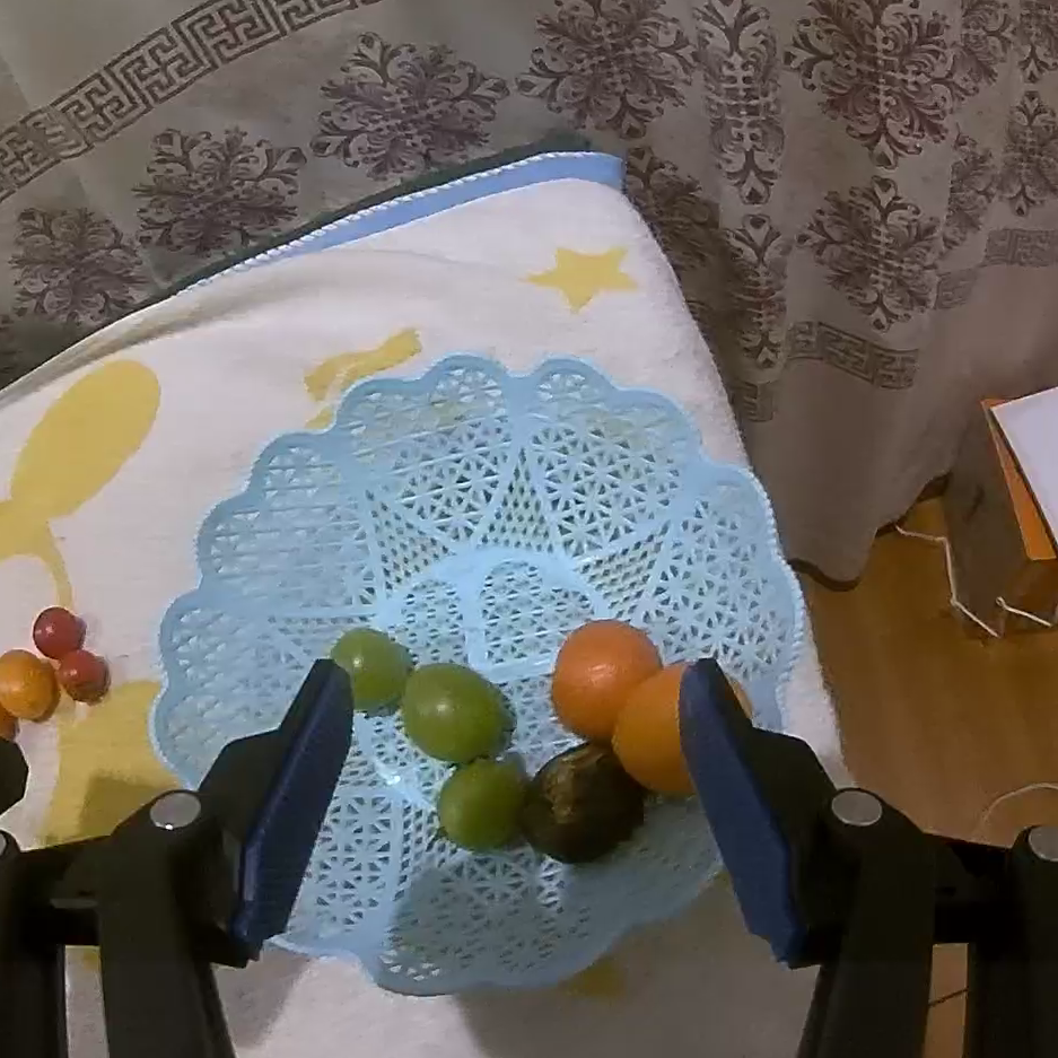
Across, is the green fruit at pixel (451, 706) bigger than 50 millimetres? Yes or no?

No.

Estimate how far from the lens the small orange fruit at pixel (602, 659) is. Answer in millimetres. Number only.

205

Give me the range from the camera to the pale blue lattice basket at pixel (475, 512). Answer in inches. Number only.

10.9

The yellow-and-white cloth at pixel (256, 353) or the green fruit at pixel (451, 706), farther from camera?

yellow-and-white cloth

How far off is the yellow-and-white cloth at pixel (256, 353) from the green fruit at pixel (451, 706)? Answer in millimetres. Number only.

267

